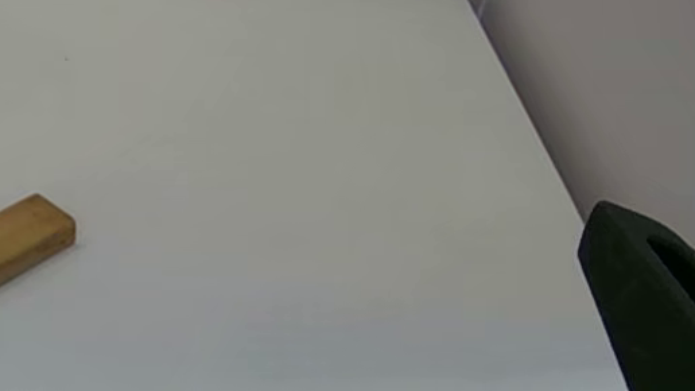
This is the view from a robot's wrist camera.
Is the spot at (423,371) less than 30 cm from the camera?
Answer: no
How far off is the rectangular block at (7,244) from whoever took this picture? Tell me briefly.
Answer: That's 37.0 cm.
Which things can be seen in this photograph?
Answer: A wooden block at the left edge, a flat white surface, a grey area beyond it, and a dark gripper finger at the right are in view.
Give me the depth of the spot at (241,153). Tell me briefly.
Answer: Around 49.4 cm.
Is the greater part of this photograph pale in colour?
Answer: Yes
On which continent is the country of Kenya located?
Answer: Africa
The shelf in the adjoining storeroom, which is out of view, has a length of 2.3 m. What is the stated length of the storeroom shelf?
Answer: 2.3 m
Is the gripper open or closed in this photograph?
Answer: Unclear; only one finger is visible
